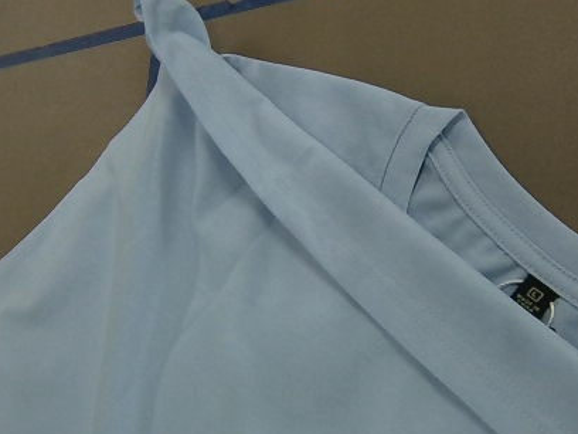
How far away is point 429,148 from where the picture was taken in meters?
0.305

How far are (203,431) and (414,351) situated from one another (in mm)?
111

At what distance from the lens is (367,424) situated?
0.279m

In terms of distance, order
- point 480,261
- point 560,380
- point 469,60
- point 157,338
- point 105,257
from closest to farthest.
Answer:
point 560,380 < point 480,261 < point 469,60 < point 157,338 < point 105,257

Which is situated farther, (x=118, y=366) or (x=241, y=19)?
(x=241, y=19)

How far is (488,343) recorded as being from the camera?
262mm

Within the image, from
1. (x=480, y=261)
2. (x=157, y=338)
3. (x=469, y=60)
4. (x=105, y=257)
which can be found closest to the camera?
(x=480, y=261)

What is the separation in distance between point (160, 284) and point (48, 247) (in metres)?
0.086

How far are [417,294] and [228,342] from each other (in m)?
0.097

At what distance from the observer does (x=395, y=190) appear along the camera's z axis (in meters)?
0.306

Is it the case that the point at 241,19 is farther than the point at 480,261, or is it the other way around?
the point at 241,19

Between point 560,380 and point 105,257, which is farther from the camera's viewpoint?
point 105,257

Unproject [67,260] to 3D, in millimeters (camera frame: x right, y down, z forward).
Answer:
(-127, 25, 384)

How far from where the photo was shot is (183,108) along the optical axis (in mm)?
378

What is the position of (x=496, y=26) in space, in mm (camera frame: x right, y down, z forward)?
(98, -90, 309)

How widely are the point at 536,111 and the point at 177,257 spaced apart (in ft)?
0.632

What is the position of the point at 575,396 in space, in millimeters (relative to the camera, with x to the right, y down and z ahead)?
(109, 68, 240)

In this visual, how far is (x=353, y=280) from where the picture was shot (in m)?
0.298

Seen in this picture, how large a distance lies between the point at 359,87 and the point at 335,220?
71mm

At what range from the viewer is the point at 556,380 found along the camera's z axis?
0.244 metres

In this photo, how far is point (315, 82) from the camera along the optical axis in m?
0.343

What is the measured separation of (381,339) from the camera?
0.288 m

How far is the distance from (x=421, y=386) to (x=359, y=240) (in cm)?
7.2
